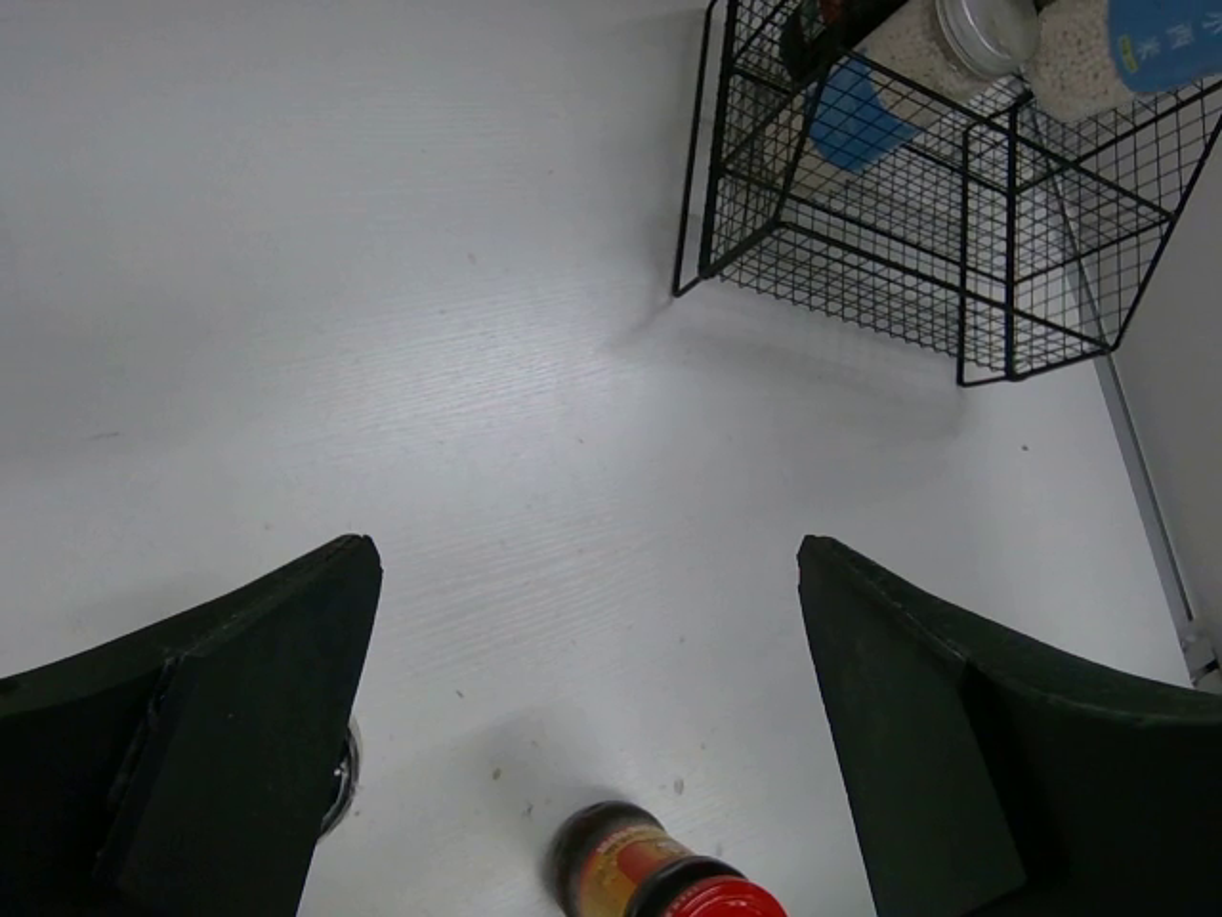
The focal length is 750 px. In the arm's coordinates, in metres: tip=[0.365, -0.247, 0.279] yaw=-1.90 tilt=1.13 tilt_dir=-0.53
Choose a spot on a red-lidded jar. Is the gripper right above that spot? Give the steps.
Red-lidded jar: at (650, 885)
Going straight down, the gripper lands at: (413, 596)
Offset right in the image ≈ 0.087 m
Offset up in the image ≈ -0.121 m
Image right, in the arm's axes = (cos(yaw), sin(yaw)) = (cos(-1.90), sin(-1.90)) = (-0.323, -0.946)
Image up, in the arm's axes = (-sin(yaw), cos(yaw)) = (0.946, -0.323)
Move = offset right · image right + offset up · image up = 0.087 · (-0.323, -0.946) + (-0.121) · (0.946, -0.323) = (-0.143, -0.043) m
New position = tip + move = (0.365, -0.247) + (-0.143, -0.043) = (0.222, -0.290) m
Length of the move = √((-0.143)² + (-0.043)²) = 0.149 m
Lined up (within 0.02 m)? 0.149 ≥ 0.02, so no
